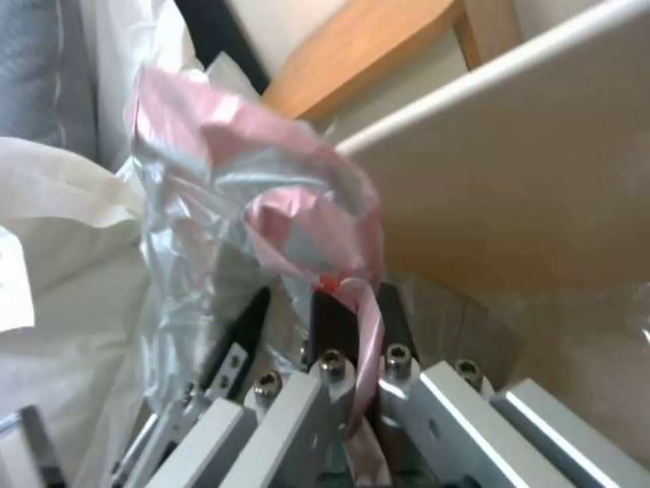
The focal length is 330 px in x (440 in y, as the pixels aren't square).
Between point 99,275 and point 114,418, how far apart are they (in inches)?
5.10

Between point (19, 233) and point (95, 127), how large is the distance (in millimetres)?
372

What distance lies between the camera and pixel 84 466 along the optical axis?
367mm

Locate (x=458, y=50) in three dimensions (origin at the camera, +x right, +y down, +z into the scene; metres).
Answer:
(0.118, -0.132, 0.295)

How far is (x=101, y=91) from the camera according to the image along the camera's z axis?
59.5cm

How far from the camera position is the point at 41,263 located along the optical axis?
330mm

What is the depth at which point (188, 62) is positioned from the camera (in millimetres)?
625

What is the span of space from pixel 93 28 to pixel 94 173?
332 mm

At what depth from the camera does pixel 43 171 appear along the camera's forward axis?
32.9 centimetres

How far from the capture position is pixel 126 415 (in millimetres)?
400

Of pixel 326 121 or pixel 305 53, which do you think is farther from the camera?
pixel 305 53

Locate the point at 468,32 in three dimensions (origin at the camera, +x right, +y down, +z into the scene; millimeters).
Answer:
(124, -140, 287)

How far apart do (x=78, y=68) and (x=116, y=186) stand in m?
0.291

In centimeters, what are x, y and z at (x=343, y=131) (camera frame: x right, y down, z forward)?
(2.0, -10.0, 38.3)

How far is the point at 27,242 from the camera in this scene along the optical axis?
30.7 cm

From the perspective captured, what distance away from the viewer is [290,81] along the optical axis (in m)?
0.526

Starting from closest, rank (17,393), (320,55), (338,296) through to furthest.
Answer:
(338,296)
(17,393)
(320,55)

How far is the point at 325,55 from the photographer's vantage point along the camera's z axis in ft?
1.540

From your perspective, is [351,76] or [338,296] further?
[351,76]

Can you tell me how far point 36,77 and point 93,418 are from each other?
40.2 centimetres

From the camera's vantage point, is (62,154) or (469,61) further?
(62,154)

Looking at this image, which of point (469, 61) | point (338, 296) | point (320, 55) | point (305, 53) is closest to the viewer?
point (338, 296)

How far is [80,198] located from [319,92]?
270mm
